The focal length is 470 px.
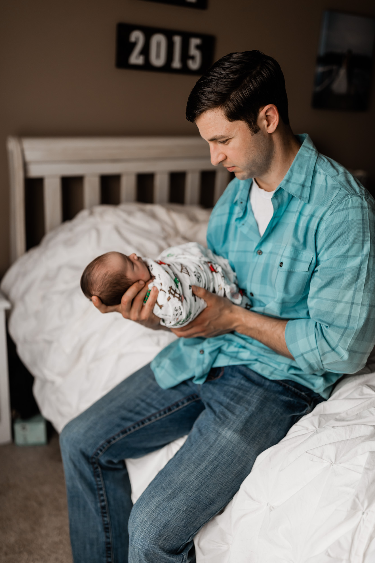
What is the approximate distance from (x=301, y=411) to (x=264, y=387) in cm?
10

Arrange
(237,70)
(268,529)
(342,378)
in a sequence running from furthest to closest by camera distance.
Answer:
(342,378), (237,70), (268,529)

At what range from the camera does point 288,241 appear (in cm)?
110

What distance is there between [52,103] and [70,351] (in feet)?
3.84

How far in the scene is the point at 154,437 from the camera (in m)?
1.22

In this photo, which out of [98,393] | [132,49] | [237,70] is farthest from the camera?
[132,49]

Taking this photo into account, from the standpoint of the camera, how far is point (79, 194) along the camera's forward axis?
2.31 metres

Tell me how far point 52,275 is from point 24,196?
16.9 inches

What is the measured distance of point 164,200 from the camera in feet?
8.02

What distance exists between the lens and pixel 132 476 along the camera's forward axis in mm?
1273

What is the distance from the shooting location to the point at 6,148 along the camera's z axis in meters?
2.07

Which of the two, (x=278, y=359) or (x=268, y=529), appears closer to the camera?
(x=268, y=529)

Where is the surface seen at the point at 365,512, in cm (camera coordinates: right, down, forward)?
(29, 37, 76)

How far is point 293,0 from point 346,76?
57cm

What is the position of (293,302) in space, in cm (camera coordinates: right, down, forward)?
(26, 5, 114)

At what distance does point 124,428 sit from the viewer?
3.95 ft

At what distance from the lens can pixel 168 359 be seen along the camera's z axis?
1.29 m

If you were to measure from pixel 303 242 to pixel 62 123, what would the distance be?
1510mm

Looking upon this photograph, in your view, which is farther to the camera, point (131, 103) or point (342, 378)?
point (131, 103)

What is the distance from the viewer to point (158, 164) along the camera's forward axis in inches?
92.5

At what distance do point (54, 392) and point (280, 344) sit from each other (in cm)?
90

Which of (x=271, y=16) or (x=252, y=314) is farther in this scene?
(x=271, y=16)

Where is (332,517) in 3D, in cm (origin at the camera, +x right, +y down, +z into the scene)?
(24, 39, 78)
